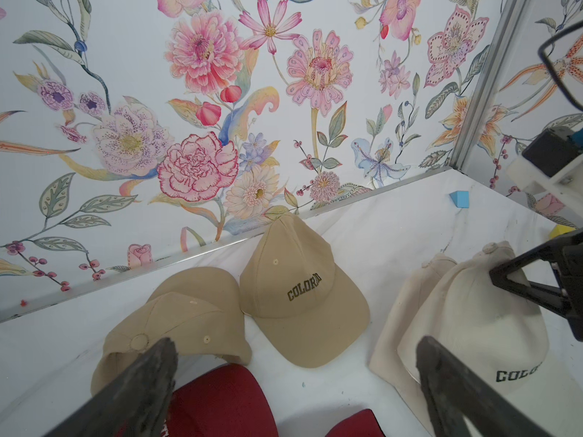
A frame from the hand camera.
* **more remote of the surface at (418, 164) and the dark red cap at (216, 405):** surface at (418, 164)
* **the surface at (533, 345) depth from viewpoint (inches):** 9.6
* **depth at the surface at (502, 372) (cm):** 26.0
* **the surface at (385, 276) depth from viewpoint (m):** 0.458
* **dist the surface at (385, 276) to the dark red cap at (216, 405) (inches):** 12.9
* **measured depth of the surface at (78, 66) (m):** 0.343
